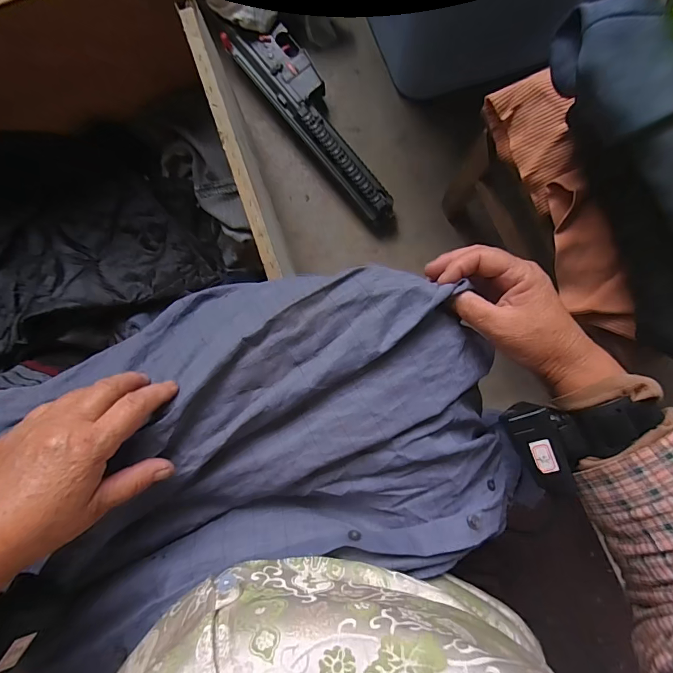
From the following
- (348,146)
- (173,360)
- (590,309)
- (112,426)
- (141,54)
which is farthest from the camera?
(348,146)

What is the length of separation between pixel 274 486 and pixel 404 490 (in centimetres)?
10.7

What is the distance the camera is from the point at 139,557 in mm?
321

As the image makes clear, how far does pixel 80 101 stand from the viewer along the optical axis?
595 millimetres

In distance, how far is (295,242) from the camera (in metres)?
0.76

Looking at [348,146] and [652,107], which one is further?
[348,146]

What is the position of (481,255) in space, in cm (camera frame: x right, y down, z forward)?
(11.4, -6.4, 30.5)

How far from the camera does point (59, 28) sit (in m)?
0.49

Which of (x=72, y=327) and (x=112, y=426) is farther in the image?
(x=72, y=327)

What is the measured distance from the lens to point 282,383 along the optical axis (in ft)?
1.00

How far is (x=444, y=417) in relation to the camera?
32.1 cm

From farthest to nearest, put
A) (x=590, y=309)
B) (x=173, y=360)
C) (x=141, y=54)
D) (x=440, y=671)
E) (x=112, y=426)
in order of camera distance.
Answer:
(x=141, y=54) > (x=590, y=309) > (x=173, y=360) > (x=112, y=426) > (x=440, y=671)

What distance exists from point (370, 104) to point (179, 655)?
2.804 ft

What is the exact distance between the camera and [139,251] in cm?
65.9

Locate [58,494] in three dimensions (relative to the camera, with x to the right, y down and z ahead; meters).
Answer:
(-0.169, 0.096, 0.235)

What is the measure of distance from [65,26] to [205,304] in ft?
1.47

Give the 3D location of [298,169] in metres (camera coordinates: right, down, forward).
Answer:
(-0.075, -0.328, 0.762)

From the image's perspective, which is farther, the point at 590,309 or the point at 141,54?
the point at 141,54

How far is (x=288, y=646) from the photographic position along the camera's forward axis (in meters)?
0.19

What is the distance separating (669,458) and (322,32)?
0.87m

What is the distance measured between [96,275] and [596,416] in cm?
66.4

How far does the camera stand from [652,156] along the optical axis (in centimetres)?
29.7

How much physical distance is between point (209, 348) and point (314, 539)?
0.18 meters
